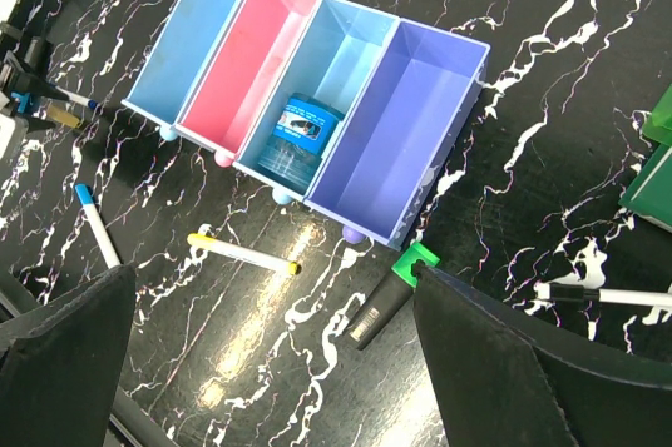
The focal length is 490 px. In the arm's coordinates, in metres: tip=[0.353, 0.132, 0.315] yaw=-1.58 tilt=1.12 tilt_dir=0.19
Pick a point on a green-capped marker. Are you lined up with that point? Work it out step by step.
Green-capped marker: at (394, 289)
Where the gripper would land if it went straight down: (408, 304)
Offset right in the picture ≈ -0.009 m
Offset up in the picture ≈ 0.012 m
Picture right, in the arm's axes = (cos(yaw), sin(yaw)) = (cos(-1.58), sin(-1.58)) = (-0.009, -1.000)
Picture up, in the arm's axes = (-sin(yaw), cos(yaw)) = (1.000, -0.009)
Move = offset right × picture right + offset up × picture up = -0.009 × (-0.009, -1.000) + 0.012 × (1.000, -0.009) = (0.012, 0.009) m
New position = tip + move = (0.353, 0.132) + (0.012, 0.009) = (0.365, 0.141) m
Distance to move = √(0.012² + 0.009²) = 0.015 m
Lined up (within 0.02 m)? 0.015 < 0.02, so yes
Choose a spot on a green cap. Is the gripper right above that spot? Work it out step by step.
Green cap: at (416, 252)
Where the gripper would land if it went straight down: (408, 304)
Offset right in the picture ≈ 0.013 m
Offset up in the picture ≈ 0.042 m
Picture right, in the arm's axes = (cos(yaw), sin(yaw)) = (cos(-1.58), sin(-1.58)) = (-0.009, -1.000)
Picture up, in the arm's axes = (-sin(yaw), cos(yaw)) = (1.000, -0.009)
Move = offset right × picture right + offset up × picture up = 0.013 × (-0.009, -1.000) + 0.042 × (1.000, -0.009) = (0.042, -0.013) m
New position = tip + move = (0.353, 0.132) + (0.042, -0.013) = (0.395, 0.119) m
Distance to move = √(0.042² + (-0.013)²) = 0.044 m
Lined up (within 0.02 m)? 0.044 ≥ 0.02, so no
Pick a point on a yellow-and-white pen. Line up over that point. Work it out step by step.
Yellow-and-white pen: at (230, 251)
Where the gripper would land if it went straight down: (408, 304)
Offset right in the picture ≈ -0.172 m
Offset up in the picture ≈ 0.056 m
Picture right, in the arm's axes = (cos(yaw), sin(yaw)) = (cos(-1.58), sin(-1.58)) = (-0.009, -1.000)
Picture up, in the arm's axes = (-sin(yaw), cos(yaw)) = (1.000, -0.009)
Move = offset right × picture right + offset up × picture up = -0.172 × (-0.009, -1.000) + 0.056 × (1.000, -0.009) = (0.058, 0.171) m
New position = tip + move = (0.353, 0.132) + (0.058, 0.171) = (0.411, 0.303) m
Distance to move = √(0.058² + 0.171²) = 0.181 m
Already lined up (within 0.02 m)? 0.181 ≥ 0.02, so no
